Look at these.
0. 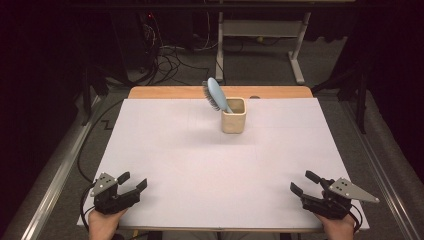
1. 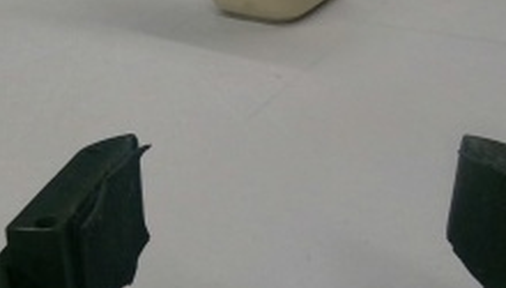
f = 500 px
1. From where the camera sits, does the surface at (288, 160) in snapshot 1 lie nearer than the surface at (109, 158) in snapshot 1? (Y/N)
N
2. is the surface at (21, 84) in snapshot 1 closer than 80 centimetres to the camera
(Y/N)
Y
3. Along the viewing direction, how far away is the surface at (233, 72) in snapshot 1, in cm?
Depth: 29.5 centimetres.
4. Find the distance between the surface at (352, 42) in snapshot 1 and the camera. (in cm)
About 31.0 centimetres.
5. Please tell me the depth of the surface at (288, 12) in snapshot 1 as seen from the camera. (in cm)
Somewhere near 33.6 centimetres.
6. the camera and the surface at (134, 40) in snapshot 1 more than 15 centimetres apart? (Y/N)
Y
